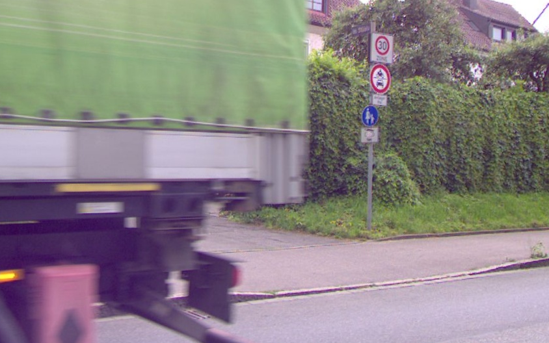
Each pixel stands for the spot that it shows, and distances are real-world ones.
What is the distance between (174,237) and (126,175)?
3.52 feet

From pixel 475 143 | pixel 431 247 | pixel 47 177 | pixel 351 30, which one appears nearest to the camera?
pixel 47 177

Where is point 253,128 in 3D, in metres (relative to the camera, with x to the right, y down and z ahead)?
(-0.12, -0.23, 3.55)

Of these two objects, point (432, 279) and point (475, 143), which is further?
point (475, 143)

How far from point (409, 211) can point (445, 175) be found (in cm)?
351

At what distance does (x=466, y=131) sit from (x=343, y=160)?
1523 cm

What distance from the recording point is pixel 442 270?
10.4 meters

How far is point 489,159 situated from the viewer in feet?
62.2

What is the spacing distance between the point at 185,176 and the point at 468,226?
12655mm

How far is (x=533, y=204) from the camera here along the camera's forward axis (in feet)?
58.5

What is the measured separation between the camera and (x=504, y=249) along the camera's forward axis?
12.2m

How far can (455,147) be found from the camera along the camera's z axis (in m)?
18.2

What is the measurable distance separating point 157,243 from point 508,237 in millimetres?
11452

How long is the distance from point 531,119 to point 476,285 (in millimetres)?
12517

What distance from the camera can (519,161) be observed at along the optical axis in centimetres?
2000

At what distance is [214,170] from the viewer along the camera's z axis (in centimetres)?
328

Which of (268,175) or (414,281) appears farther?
(414,281)

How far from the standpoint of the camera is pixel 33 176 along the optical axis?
2721mm

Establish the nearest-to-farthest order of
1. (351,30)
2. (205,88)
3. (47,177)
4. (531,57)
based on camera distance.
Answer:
(47,177) < (205,88) < (351,30) < (531,57)

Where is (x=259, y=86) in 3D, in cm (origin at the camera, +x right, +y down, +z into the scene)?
(-9, -46, 357)

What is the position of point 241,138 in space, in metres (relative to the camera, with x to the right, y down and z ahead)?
(-0.19, -0.18, 3.50)

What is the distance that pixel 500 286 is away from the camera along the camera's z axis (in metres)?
9.24

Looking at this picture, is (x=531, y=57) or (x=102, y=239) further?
(x=531, y=57)
